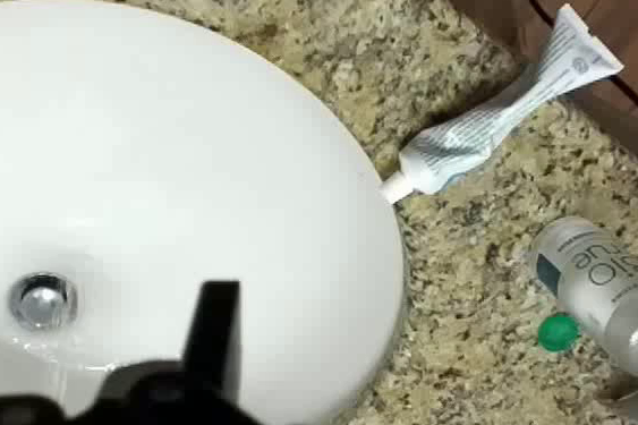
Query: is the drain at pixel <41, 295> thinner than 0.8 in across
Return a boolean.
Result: false
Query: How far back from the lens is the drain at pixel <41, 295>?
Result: 0.551 m
